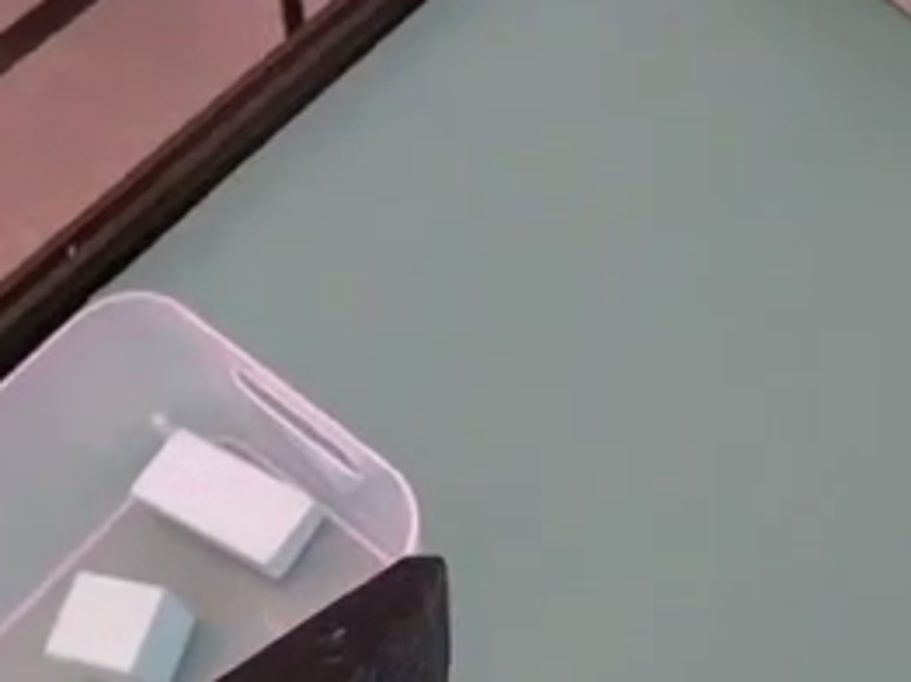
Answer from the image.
| the block at pixel (123, 628) span across (cm) | 4 |
| the block at pixel (123, 628) depth from viewpoint (cm) | 36 |
